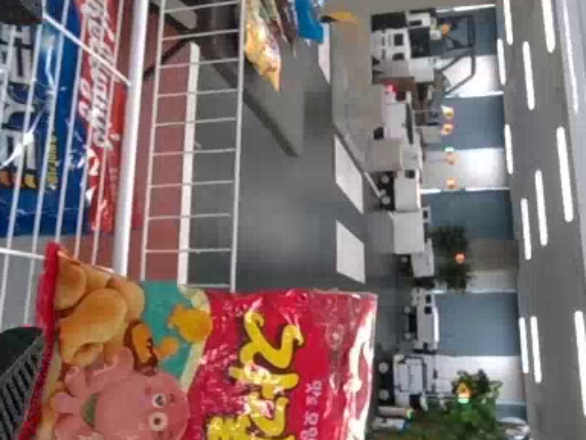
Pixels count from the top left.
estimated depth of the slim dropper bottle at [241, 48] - Slim dropper bottle not found
lens-to-pixel [226, 434] distance - 365 millimeters
closest between pixel [116, 321] and pixel [261, 42] - Pixel [116, 321]
the red bag at [200, 405] z-depth - 366 millimeters
